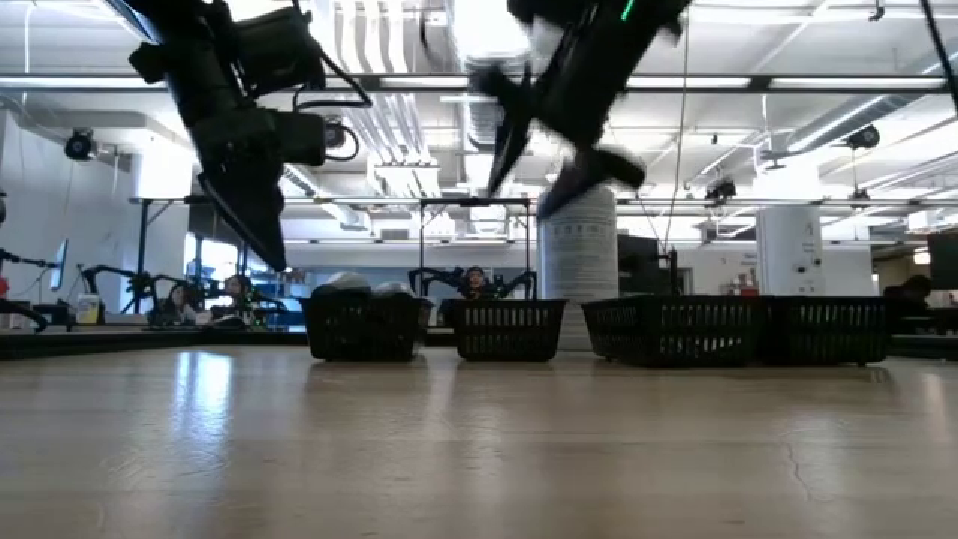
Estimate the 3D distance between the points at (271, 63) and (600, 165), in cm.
31.6
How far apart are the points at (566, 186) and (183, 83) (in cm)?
34.8
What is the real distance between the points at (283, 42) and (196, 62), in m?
0.074
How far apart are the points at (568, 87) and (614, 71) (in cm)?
4.1
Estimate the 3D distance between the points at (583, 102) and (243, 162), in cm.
28.2
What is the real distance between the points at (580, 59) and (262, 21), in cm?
29.3
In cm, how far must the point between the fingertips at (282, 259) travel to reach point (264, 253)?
3.2
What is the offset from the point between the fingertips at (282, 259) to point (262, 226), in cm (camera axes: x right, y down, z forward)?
-0.3, -2.6, -3.3
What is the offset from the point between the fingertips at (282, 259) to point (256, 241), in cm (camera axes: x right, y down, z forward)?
-3.2, -1.7, 2.2
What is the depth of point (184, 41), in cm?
41.6
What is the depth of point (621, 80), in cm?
42.5
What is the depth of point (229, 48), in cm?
44.8
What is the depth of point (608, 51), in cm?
41.2
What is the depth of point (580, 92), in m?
0.421
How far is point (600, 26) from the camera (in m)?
0.414
